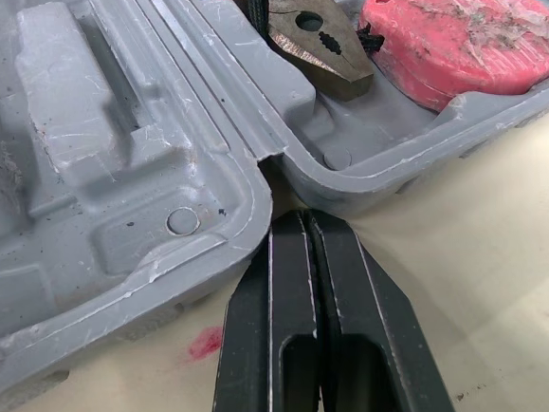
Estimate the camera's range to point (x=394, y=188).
About 9.4 cm.
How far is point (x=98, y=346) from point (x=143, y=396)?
About 2.1 cm.
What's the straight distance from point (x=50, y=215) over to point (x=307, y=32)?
About 8.6 cm.
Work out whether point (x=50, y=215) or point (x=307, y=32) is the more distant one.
Point (x=307, y=32).
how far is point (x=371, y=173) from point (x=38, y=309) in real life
About 8.0 cm.
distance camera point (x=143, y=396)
About 8.0 cm.
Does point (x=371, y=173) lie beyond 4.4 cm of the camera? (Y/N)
Y.
